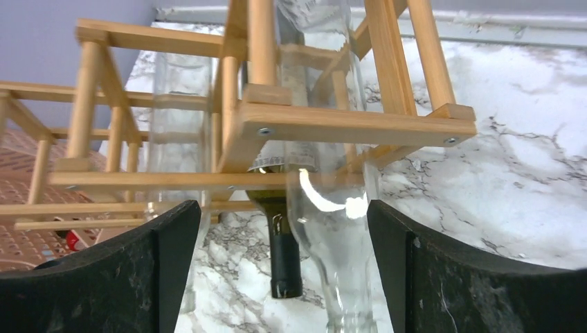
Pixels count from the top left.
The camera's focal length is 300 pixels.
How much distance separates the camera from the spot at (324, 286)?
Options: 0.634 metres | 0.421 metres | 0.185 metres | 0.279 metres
0.185 metres
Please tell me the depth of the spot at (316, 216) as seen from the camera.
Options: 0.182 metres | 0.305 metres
0.182 metres
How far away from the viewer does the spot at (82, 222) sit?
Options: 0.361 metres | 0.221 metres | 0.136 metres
0.361 metres
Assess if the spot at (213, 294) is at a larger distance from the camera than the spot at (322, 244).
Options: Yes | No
Yes
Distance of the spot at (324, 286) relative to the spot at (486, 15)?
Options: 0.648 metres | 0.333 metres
0.333 metres
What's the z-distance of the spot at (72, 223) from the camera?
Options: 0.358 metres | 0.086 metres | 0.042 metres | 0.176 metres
0.358 metres
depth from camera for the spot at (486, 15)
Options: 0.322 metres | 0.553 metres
0.322 metres
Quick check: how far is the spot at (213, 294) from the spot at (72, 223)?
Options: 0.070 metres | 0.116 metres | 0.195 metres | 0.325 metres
0.195 metres
